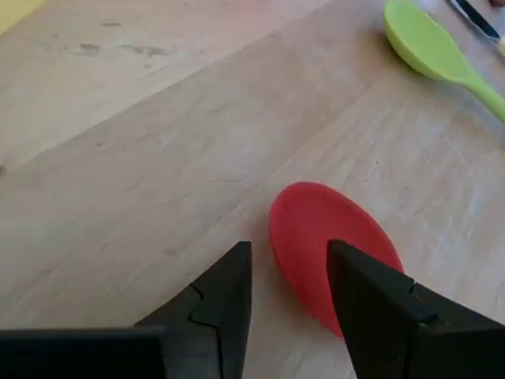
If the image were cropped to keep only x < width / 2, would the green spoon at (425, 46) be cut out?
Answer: yes
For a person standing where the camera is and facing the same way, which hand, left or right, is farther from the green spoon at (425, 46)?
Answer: left
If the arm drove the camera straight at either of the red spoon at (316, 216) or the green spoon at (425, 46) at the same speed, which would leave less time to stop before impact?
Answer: the red spoon
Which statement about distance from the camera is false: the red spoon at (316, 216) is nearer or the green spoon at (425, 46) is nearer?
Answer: the green spoon is nearer
